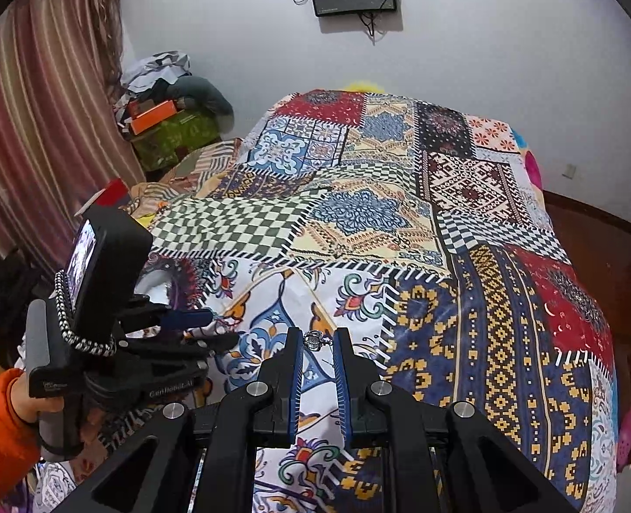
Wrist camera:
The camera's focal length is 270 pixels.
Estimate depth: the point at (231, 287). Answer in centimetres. 27.3 cm.
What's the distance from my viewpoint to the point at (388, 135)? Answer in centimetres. 58.6 cm.
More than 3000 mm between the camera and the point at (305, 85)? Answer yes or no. No.
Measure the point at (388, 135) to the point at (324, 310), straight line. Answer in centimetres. 51.3 cm.
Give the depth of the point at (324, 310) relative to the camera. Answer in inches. 9.4 in.
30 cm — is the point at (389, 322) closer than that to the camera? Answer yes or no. Yes.
